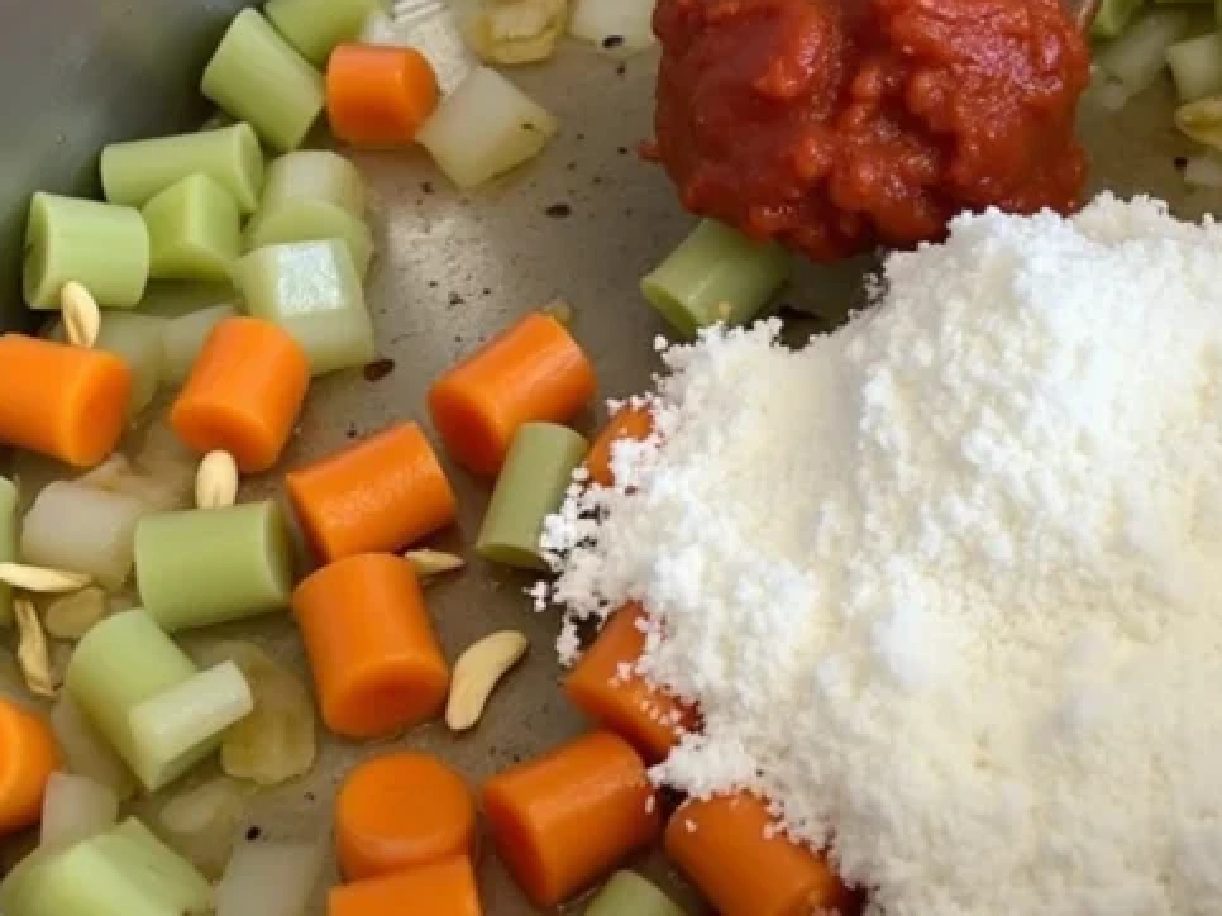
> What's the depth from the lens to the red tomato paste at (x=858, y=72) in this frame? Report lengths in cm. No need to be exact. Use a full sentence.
The distance from the camera to the red tomato paste at (x=858, y=72) is 42 cm.
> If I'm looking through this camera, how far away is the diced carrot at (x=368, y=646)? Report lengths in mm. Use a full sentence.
The depth of the diced carrot at (x=368, y=646) is 409 mm.
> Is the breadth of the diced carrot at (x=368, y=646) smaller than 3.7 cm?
yes
